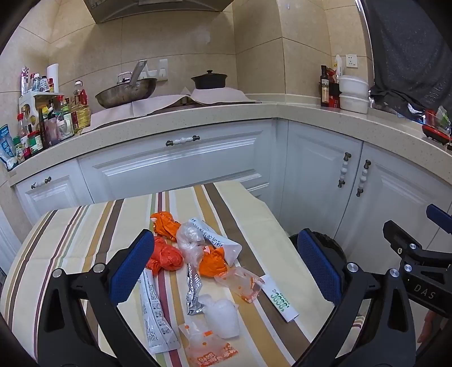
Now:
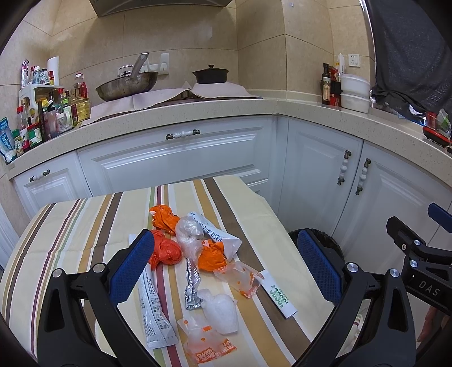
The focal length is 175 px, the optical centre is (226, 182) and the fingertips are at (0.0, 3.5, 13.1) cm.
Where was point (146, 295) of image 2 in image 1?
[148, 300]
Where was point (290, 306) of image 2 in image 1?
[291, 310]
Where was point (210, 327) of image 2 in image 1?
[211, 332]
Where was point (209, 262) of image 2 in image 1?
[210, 268]
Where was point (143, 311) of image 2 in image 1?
[145, 316]
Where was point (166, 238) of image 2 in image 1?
[167, 245]
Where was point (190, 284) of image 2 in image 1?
[192, 289]
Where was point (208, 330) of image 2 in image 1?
[210, 335]
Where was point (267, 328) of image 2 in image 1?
[268, 331]
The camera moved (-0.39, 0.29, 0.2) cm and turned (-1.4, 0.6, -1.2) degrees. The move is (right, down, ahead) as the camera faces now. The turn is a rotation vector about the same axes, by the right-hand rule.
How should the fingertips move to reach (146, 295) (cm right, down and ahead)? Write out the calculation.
Same point in image 1: (148, 300)
Lens distortion: too large to triangulate
Depth ≈ 18.6 cm
Right of the camera ≈ -11.1 cm
Down from the camera ≈ 15.7 cm
Offset = (right, down, depth) - fingertips = (-11.1, 15.7, 18.6) - (0.0, 3.5, 13.1) = (-11.1, 12.2, 5.5) cm
Between the fingers? no
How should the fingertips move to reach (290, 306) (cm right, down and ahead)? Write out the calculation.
Same point in image 1: (291, 310)
Lens distortion: too large to triangulate
Depth ≈ 17.8 cm
Right of the camera ≈ 8.5 cm
Down from the camera ≈ 16.6 cm
Offset = (right, down, depth) - fingertips = (8.5, 16.6, 17.8) - (0.0, 3.5, 13.1) = (8.5, 13.1, 4.7) cm
Between the fingers? no
